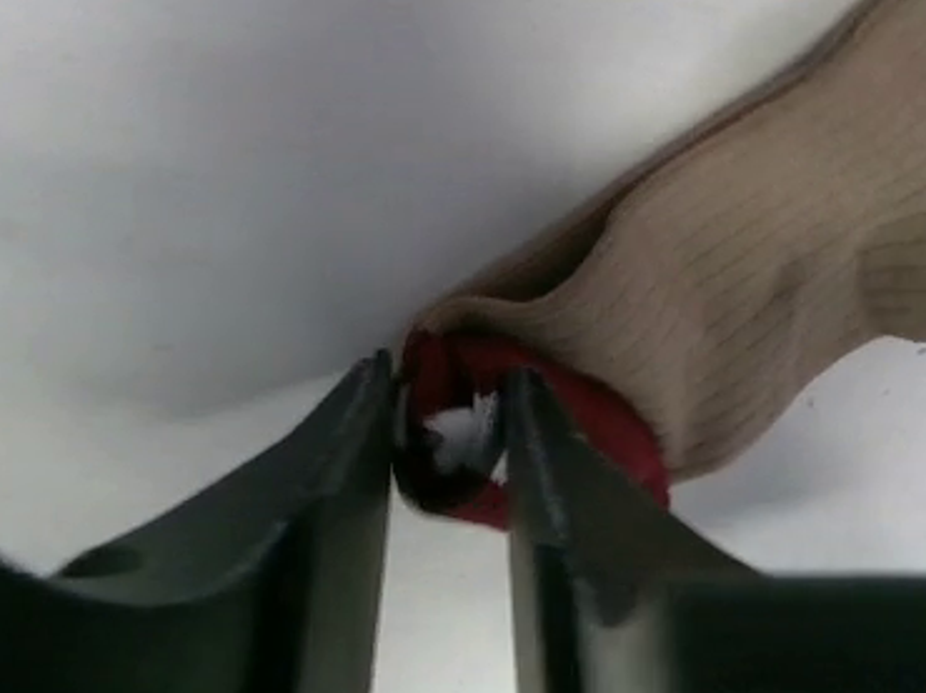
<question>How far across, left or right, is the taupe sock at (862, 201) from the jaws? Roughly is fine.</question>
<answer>7 cm to the right</answer>
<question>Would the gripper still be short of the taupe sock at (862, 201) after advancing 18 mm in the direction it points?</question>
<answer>yep</answer>
